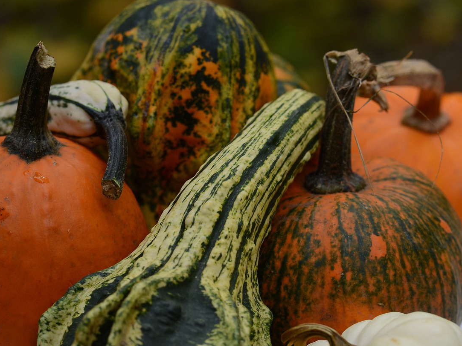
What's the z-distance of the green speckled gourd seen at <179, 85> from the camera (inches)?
14.9
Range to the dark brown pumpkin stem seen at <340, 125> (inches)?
14.2
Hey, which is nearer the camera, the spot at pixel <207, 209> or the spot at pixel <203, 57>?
spot at pixel <207, 209>
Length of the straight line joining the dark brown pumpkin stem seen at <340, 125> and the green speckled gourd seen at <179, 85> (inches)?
3.1
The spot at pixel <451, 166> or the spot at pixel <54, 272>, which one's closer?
spot at pixel <54, 272>
